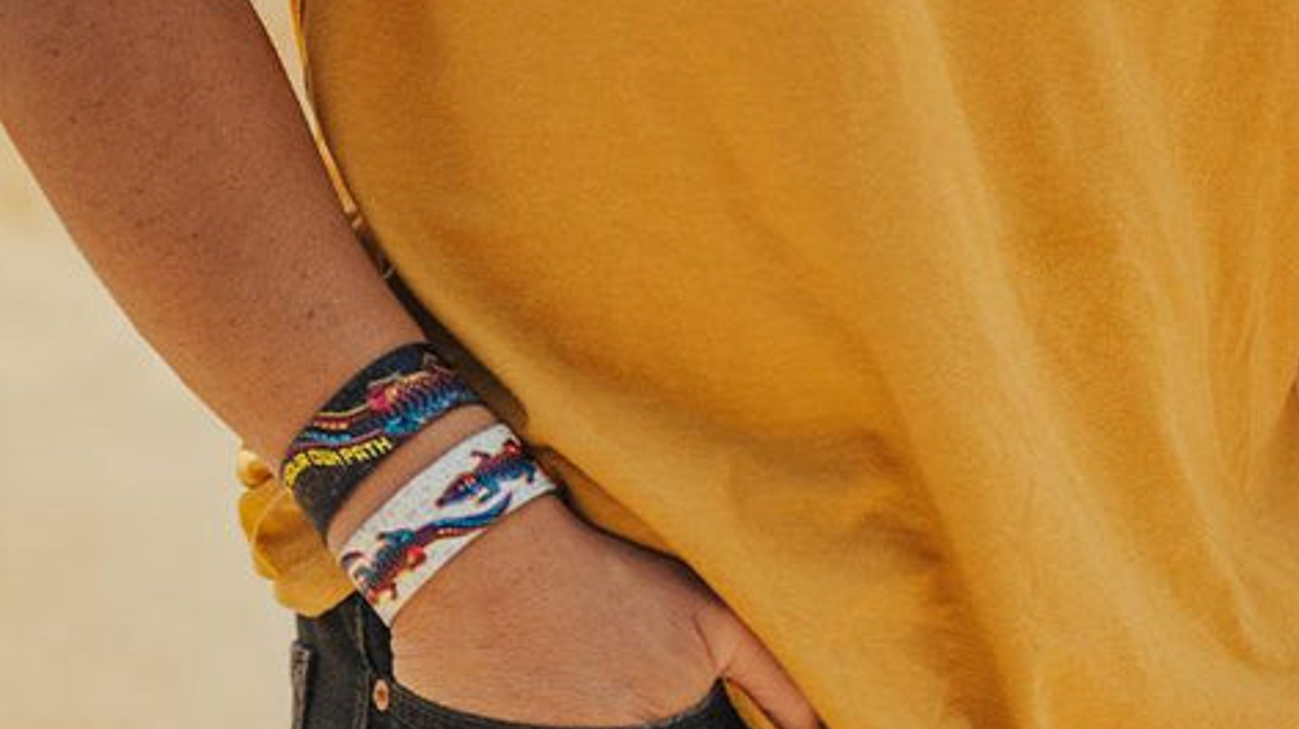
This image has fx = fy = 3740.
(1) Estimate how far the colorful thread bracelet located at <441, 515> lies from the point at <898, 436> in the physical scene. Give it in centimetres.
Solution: 15.0 centimetres
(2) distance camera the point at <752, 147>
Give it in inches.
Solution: 45.6 inches
